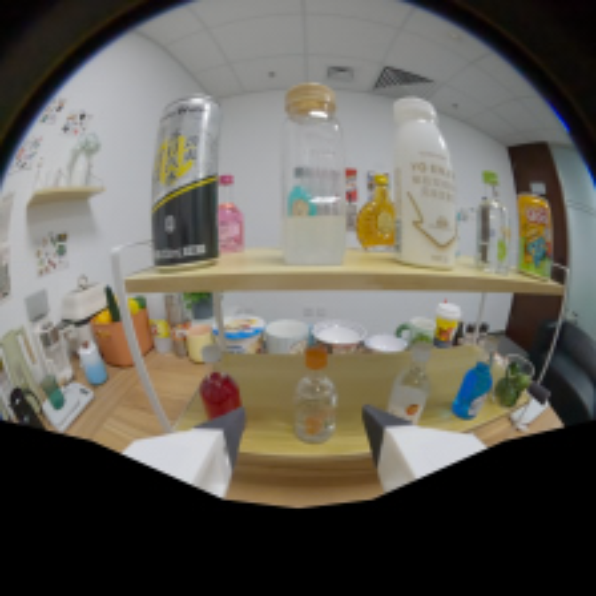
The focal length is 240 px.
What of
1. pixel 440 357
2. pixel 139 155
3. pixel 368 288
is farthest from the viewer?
pixel 139 155

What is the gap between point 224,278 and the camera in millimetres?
135

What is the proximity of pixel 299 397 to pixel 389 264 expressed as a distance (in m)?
0.131

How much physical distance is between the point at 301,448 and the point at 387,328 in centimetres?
215.4

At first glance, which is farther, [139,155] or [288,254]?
[139,155]

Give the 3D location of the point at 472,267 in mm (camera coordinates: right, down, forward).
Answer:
(163, -30, 171)

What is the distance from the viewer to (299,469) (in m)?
0.303

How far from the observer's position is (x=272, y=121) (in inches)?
63.62

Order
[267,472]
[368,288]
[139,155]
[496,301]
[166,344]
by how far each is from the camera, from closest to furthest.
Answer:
[368,288]
[267,472]
[166,344]
[139,155]
[496,301]

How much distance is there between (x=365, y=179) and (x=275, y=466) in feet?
6.733

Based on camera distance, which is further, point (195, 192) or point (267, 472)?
point (267, 472)

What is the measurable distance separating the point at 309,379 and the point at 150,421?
417 millimetres

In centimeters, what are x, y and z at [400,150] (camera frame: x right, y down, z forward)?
(7.8, -11.4, 13.7)

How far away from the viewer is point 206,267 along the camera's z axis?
0.522 feet

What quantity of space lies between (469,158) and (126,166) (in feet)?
9.696

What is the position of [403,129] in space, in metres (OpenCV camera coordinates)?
(0.082, -0.134, 0.129)

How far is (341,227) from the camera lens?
14.9cm

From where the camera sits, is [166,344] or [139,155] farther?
[139,155]

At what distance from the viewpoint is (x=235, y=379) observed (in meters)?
0.305

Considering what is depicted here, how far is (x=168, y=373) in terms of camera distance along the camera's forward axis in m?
0.551

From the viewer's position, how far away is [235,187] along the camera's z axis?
5.953 feet

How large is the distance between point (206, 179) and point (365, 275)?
0.127 metres

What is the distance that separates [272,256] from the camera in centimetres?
21.2
